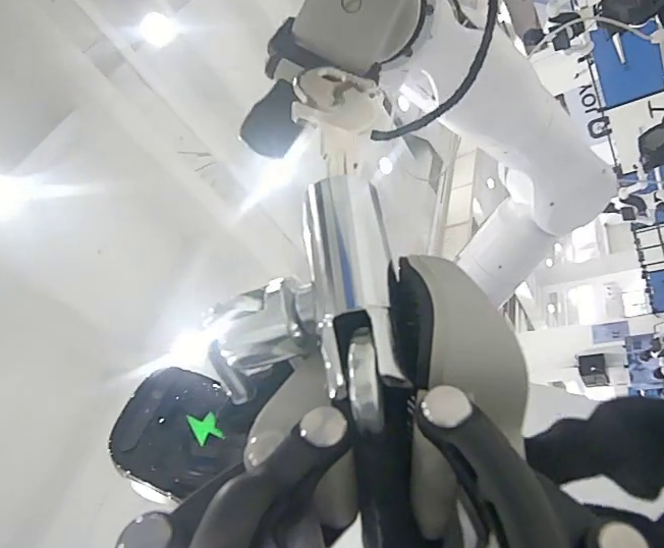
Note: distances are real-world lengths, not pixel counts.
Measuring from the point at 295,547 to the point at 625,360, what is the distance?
5.876 metres

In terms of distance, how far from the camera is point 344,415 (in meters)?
0.099

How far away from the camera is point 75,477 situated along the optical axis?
11.671ft

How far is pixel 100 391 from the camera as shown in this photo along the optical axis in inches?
146.66

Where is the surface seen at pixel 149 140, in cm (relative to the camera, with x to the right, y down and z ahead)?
(-149.0, -111.4, 414.8)

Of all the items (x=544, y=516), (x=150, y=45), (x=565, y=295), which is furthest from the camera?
(x=565, y=295)

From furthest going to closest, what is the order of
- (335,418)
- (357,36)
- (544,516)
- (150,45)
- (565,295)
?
(565,295) > (150,45) > (357,36) > (335,418) > (544,516)

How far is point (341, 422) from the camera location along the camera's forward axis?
0.089m

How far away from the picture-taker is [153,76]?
426.9cm

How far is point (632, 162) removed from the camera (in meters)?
4.609

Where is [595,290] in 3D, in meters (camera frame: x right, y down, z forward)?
(3.081, 0.191, 5.396)

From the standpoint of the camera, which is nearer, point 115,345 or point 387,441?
point 387,441

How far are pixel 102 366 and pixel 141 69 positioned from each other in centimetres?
247.3

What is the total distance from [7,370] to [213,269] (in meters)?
1.733

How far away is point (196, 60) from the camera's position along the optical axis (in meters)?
4.563

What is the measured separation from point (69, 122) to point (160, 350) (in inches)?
74.88

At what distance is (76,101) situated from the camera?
384.6cm

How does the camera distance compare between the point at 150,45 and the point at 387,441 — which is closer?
the point at 387,441

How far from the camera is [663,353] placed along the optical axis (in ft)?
15.016

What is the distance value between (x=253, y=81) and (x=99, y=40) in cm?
144.0

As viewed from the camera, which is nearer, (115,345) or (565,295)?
(115,345)

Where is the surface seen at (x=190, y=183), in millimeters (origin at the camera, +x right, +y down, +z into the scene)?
(-1196, -786, 4345)

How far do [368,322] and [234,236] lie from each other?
457.3cm
